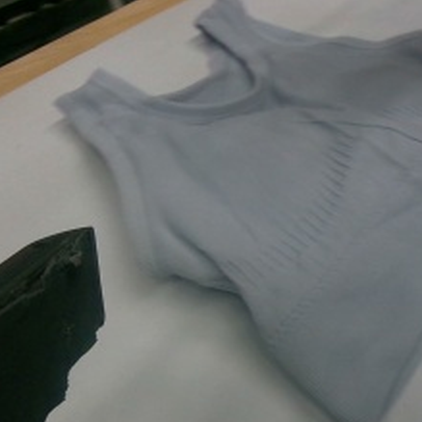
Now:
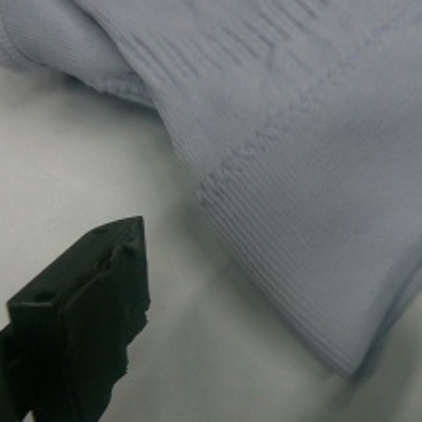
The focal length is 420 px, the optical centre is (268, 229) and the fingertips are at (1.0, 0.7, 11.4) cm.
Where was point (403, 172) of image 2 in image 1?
[383, 313]
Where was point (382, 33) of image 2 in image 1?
[358, 237]
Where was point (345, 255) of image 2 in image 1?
[356, 368]
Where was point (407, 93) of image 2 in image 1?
[378, 268]
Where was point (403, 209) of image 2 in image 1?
[387, 335]
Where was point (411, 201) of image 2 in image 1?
[391, 329]
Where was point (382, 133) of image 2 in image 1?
[368, 293]
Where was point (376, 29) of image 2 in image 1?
[355, 235]
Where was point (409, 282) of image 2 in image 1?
[398, 379]
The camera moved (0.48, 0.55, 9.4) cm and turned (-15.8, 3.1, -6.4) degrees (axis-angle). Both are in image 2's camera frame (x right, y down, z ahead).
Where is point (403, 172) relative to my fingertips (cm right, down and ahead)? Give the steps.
Same point in image 1: (383, 313)
Lens distortion: small
With the camera's turn undone = (383, 313) rotated by (15.8, -3.1, 6.4) degrees = (353, 207)
Parallax in x = 353 - 403 = -50 px
Pixels from centre = 353 - 268 = 85 px
Depth = (focal length * move right - pixels from centre * move ahead) / parallax = (420 * 0.48 - 85 * 9.4) / (-50) = (201.6 - 799) / (-50) = -597.4 / (-50) = 11.9 cm
Right of the camera = (x - centre x) * depth / focal length = (403 - 268) * 11.9 / 420 = 3.8 cm
Down from the camera = (y - centre y) * depth / focal length = (172 - 229) * 11.9 / 420 = -1.6 cm
Offset = (right, down, depth) - fingertips = (3.8, -1.6, 11.9) - (1.0, 0.7, 11.4) = (2.8, -2.3, 0.5) cm
Would closing now pinch that exact spot? no
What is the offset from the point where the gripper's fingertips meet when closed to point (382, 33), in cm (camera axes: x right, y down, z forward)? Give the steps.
Same point in image 1: (358, 237)
Lens distortion: small
With the camera's turn undone = (358, 237) rotated by (15.8, -3.1, 6.4) degrees = (342, 129)
Parallax in y = 129 - 33 = 96 px
Pixels from centre = 129 - 229 = -100 px
Depth = (focal length * move down - pixels from centre * move ahead) / parallax = (420 * 0.55 - (-100) * 9.4) / 96 = (231 - (-940)) / 96 = 1171 / 96 = 12.2 cm
Right of the camera = (x - centre x) * depth / focal length = (382 - 268) * 12.2 / 420 = 3.3 cm
Down from the camera = (y - centre y) * depth / focal length = (33 - 229) * 12.2 / 420 = -5.7 cm
Offset = (right, down, depth) - fingertips = (3.3, -5.7, 12.2) - (1.0, 0.7, 11.4) = (2.3, -6.4, 0.8) cm
Would closing now pinch that exact spot? no
